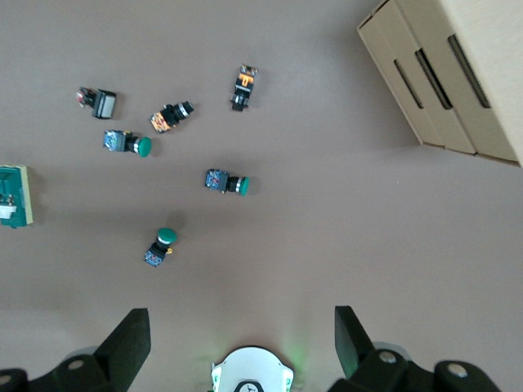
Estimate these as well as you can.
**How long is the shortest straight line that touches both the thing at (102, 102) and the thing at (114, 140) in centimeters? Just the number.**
2.1

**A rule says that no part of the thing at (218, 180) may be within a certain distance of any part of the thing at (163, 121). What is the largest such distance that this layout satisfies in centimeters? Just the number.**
9.8

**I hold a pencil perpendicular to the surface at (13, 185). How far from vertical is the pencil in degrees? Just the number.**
69

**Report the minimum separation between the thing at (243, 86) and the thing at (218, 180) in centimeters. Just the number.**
11.2

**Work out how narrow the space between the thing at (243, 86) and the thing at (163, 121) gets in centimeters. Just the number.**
7.1

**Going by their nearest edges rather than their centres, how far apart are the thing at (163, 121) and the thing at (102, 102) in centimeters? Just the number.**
7.3

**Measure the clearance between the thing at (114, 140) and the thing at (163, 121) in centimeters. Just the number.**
2.2

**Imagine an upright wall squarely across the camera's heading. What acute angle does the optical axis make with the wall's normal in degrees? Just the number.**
75

